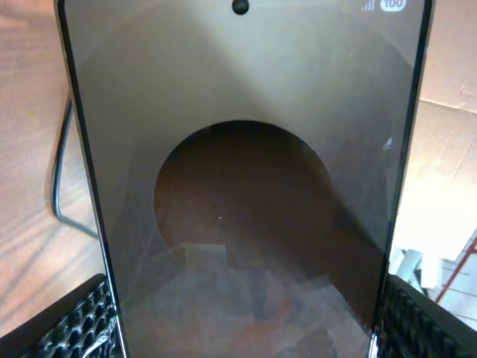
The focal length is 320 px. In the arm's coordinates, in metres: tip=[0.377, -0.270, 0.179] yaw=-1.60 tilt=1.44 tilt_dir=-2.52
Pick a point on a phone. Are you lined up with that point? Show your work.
Phone: at (246, 95)
Where the gripper would land if lowered vertically: (242, 294)
Gap right in the image ~ 0.045 m
Gap up in the image ~ 0.034 m
Image right, in the arm's axes = (cos(yaw), sin(yaw)) = (cos(-1.60), sin(-1.60)) = (-0.029, -1.000)
Image up, in the arm's axes = (-sin(yaw), cos(yaw)) = (1.000, -0.029)
Move = gap right * image right + gap up * image up = 0.045 * (-0.029, -1.000) + 0.034 * (1.000, -0.029) = (0.033, -0.046) m
Goal = tip + move = (0.377, -0.270) + (0.033, -0.046) = (0.410, -0.316) m
Length of the move = sqrt(0.033**2 + (-0.046)**2) = 0.057 m
Lined up (within 0.02 m)? 0.057 >= 0.02, so no
